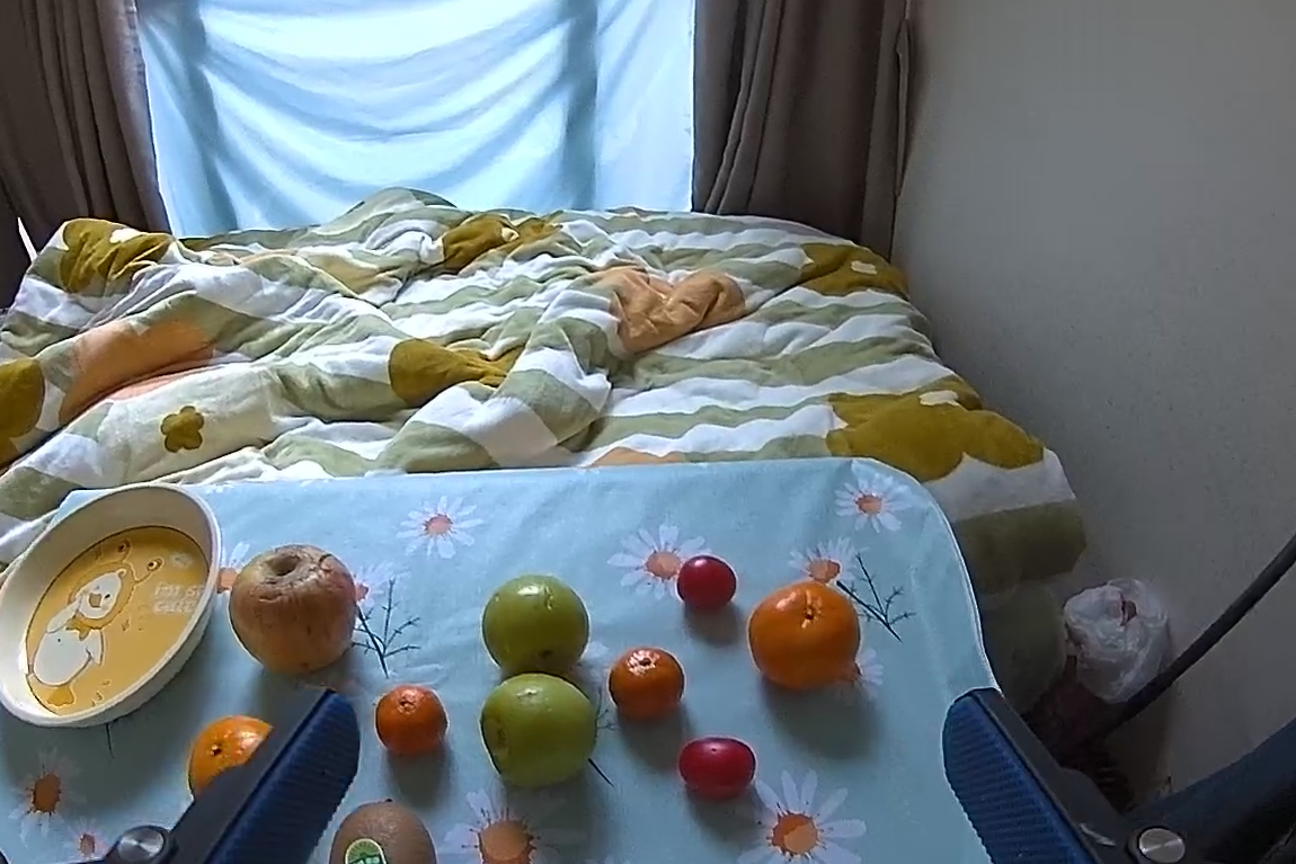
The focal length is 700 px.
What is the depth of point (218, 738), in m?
0.265
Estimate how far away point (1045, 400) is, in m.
0.904
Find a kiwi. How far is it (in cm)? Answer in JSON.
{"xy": [379, 862], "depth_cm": 24.3}
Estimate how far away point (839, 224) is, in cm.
143.9
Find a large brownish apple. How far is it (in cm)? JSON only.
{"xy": [292, 603], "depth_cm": 31.1}
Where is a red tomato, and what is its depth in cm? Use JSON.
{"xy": [717, 765], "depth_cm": 29.9}
